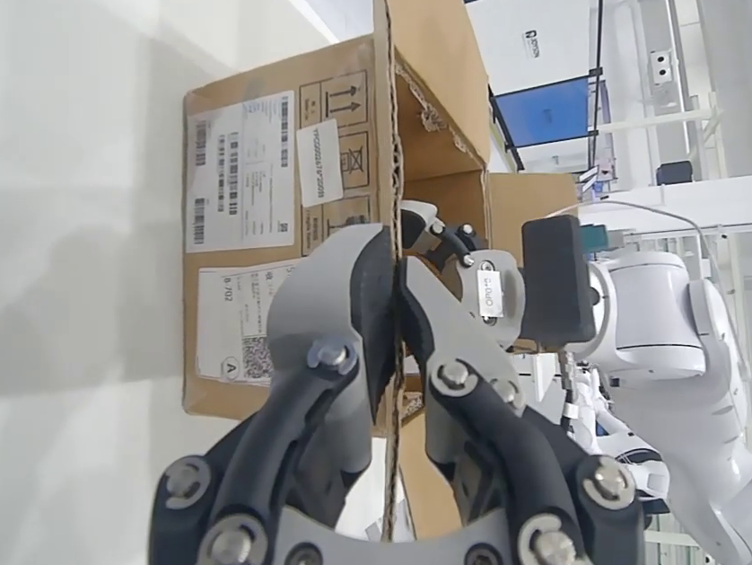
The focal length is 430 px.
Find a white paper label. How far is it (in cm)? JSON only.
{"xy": [239, 162], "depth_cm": 28.5}
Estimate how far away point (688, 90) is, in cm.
528.1
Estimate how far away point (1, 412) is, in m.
0.200
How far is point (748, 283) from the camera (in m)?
5.347
